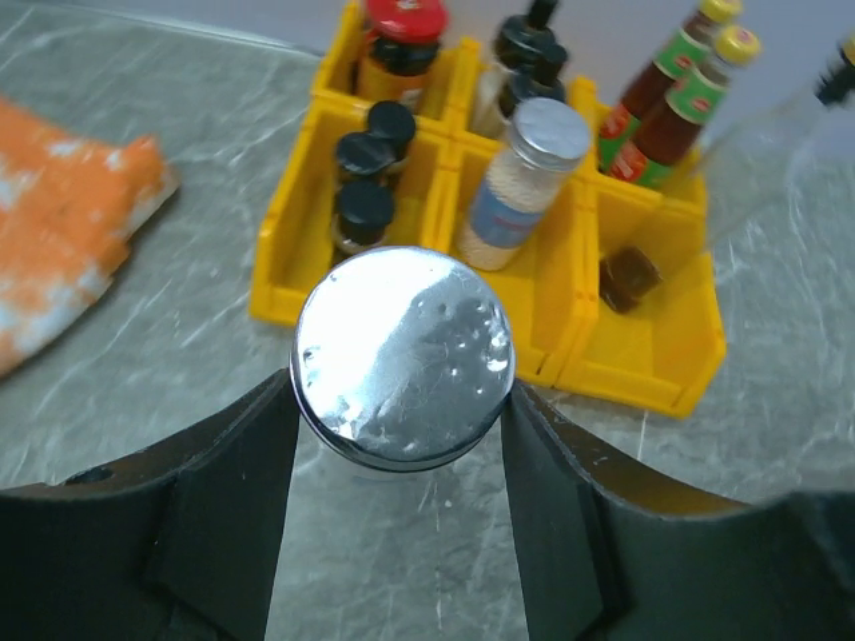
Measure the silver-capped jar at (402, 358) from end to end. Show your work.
Actual size ≈ 5.8 cm
Endpoints: (402, 247), (402, 472)
Apparent size = 472 - 247 = 225 px
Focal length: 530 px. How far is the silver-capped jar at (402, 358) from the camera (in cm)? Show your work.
Depth = focal length × actual size / apparent size = 530 × 5.8 / 225 = 13.7 cm
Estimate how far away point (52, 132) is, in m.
0.39
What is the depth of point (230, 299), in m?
0.41
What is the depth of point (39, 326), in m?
0.35
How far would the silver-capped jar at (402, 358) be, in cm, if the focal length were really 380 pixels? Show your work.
Depth = focal length × actual size / apparent size = 380 × 5.8 / 225 = 9.8 cm
